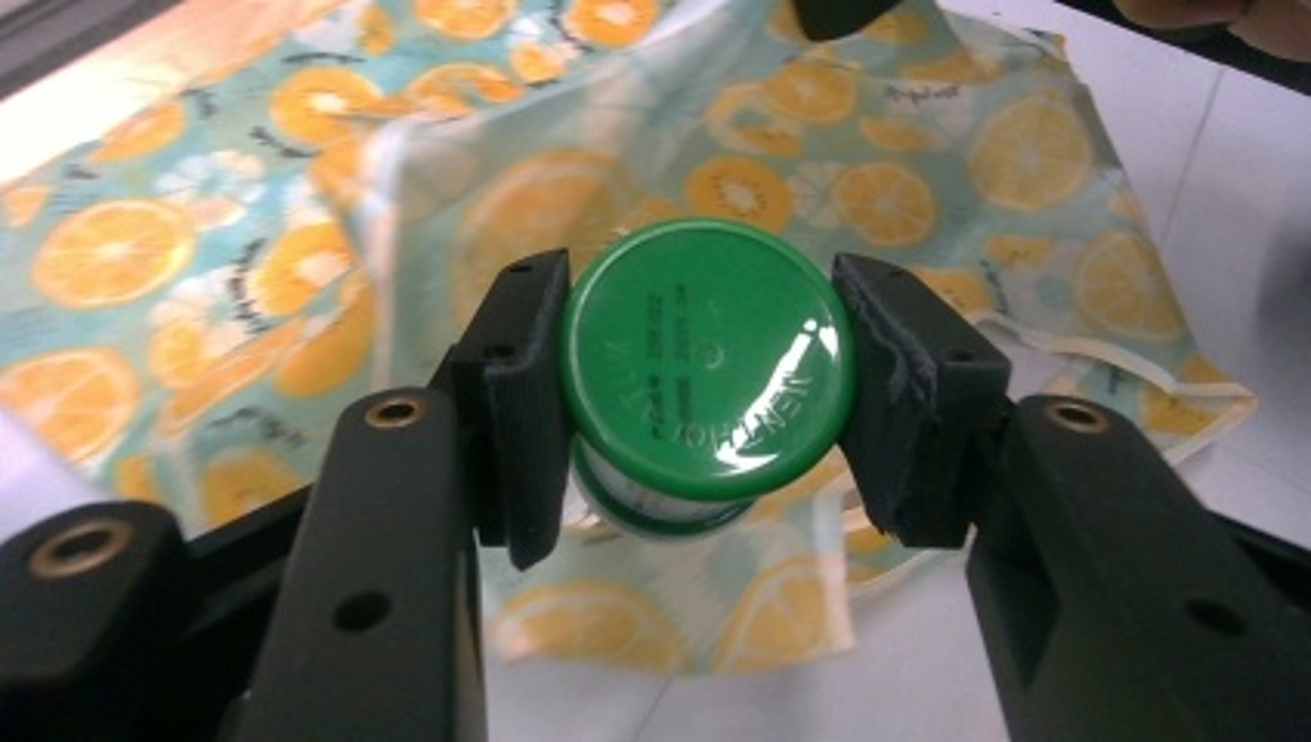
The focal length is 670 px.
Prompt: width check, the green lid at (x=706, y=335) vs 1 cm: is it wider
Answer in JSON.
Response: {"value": true}

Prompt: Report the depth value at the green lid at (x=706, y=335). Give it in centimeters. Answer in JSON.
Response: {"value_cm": 8.1}

